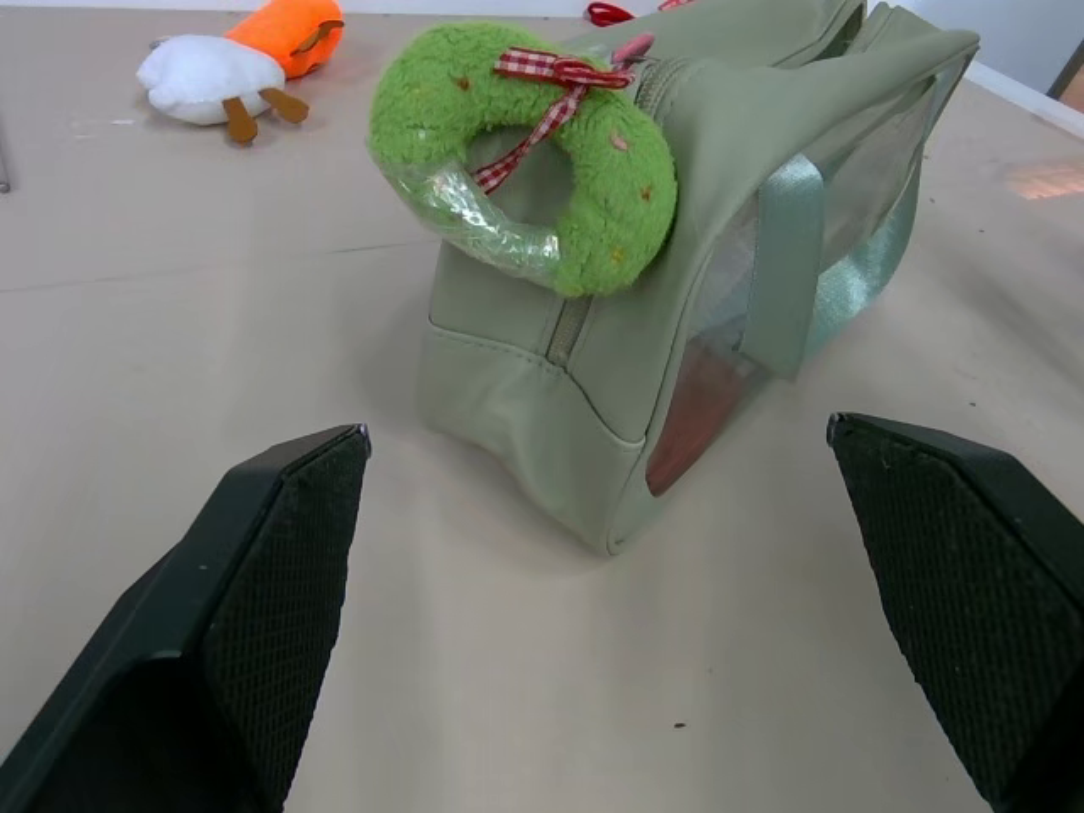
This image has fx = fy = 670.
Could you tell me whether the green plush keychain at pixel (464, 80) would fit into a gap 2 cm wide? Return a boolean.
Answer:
false
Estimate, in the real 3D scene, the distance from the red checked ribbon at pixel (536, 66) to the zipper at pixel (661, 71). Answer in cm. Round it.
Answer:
My estimate is 3 cm.
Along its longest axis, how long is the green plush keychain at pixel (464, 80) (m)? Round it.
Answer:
About 0.08 m, I think.
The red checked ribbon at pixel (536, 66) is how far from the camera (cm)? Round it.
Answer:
Its depth is about 16 cm.
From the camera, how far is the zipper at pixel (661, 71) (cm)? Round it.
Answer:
Around 17 cm.
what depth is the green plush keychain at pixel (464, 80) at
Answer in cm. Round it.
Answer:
Estimated at 16 cm.
